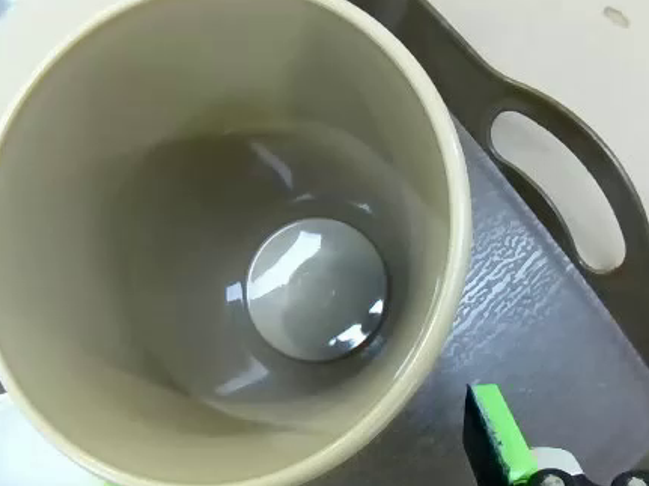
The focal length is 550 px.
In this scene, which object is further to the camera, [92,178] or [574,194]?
[574,194]

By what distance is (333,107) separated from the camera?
11.8 cm

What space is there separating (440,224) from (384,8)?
19.3 centimetres

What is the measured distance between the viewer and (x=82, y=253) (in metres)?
0.116

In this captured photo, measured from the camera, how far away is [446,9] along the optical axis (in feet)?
0.841

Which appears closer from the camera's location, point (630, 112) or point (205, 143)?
point (205, 143)

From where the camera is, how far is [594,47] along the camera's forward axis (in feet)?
0.801

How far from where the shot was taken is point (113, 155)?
0.387 feet

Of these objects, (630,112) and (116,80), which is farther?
(630,112)

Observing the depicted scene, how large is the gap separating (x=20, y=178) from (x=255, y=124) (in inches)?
2.39

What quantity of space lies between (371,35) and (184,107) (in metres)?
0.056

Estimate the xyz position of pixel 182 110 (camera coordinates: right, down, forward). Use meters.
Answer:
(-0.033, -0.031, 0.122)

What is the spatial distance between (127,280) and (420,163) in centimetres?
8.1

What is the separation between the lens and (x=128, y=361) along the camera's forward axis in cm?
12.3

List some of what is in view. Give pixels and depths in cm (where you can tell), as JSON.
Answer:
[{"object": "dark tray", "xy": [551, 349], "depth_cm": 22.4}, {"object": "tan cup", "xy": [219, 229]}]

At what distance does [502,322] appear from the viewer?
0.228 m

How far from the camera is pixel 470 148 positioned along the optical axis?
24.4 cm

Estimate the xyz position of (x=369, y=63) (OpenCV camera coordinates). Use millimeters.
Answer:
(8, -31, 91)
